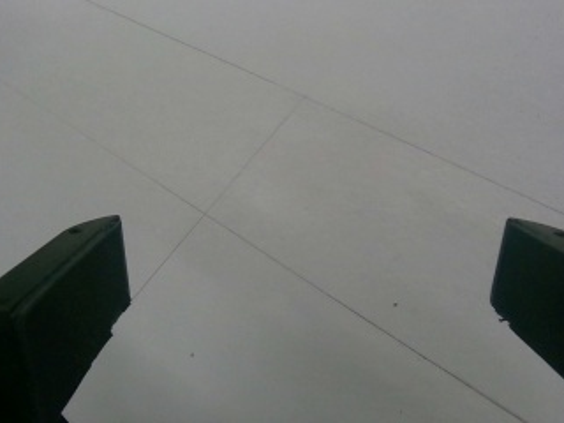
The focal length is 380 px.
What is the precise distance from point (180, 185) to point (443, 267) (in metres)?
0.139

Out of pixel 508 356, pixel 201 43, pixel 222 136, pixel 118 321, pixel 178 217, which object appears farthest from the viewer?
pixel 201 43

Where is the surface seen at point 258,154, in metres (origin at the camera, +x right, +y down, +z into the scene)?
(-0.013, -0.032, 0.213)

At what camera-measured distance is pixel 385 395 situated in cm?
15.3

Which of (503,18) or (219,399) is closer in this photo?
(219,399)

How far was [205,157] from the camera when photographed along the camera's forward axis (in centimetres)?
21.6

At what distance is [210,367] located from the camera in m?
0.165

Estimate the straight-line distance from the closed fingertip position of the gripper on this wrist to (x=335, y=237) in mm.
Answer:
76

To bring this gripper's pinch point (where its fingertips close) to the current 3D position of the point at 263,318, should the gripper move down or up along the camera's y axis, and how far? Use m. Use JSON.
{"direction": "down", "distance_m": 0.040}

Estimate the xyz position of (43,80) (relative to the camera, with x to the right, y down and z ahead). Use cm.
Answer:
(-16.7, -9.2, 26.1)

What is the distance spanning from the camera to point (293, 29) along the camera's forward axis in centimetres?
25.5

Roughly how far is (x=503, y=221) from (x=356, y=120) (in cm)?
9.0

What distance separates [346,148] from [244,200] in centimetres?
6.2

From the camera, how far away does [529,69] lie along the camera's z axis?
21.9 centimetres

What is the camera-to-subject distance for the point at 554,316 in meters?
0.081

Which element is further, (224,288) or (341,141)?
(341,141)

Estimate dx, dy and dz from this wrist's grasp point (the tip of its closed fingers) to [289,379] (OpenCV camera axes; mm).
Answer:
(-3, 62, 47)

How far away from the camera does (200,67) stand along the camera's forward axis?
0.249 m

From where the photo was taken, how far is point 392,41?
0.788 ft

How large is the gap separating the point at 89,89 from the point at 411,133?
8.18 inches

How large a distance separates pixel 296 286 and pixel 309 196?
0.156 ft

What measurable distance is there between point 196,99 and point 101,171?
0.072 meters

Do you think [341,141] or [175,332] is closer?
[175,332]

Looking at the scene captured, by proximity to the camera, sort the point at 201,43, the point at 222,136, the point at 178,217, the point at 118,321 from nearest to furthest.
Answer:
the point at 118,321, the point at 178,217, the point at 222,136, the point at 201,43

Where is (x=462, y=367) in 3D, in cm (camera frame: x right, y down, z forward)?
(7.2, 6.3, 15.4)

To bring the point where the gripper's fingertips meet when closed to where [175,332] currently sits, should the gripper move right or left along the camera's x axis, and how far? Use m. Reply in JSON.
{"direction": "left", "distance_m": 0.055}

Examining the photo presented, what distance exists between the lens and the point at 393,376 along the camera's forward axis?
0.156m
